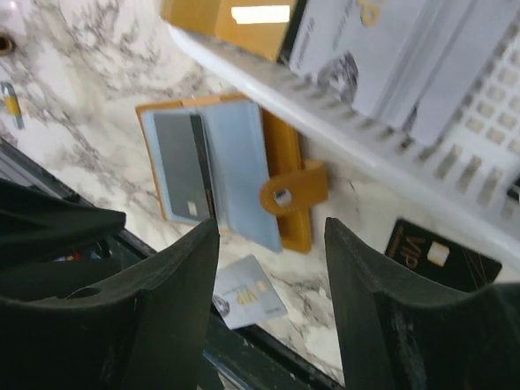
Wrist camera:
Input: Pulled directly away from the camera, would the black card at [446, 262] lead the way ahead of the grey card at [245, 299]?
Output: no
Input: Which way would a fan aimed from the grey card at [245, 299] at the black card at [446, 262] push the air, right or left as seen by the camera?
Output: right
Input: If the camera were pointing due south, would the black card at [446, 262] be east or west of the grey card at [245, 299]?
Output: west
